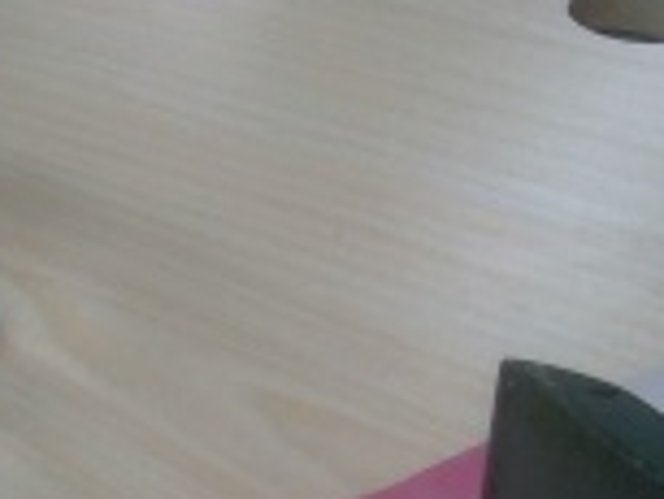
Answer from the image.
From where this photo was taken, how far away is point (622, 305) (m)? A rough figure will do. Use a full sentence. In camera coordinates, point (622, 305) has a depth of 0.28 metres.
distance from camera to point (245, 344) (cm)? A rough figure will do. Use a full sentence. Point (245, 344) lies at roughly 25 centimetres from the camera.
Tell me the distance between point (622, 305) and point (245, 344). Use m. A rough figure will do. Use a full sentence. From point (622, 305) to point (245, 344) it is 0.10 metres.
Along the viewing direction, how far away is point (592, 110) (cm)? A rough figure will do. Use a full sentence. In this image, the depth of point (592, 110) is roughly 36 centimetres.
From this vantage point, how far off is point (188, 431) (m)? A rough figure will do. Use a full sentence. Measured from the camera, point (188, 431) is 0.22 metres away.
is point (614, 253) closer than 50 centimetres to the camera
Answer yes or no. Yes.
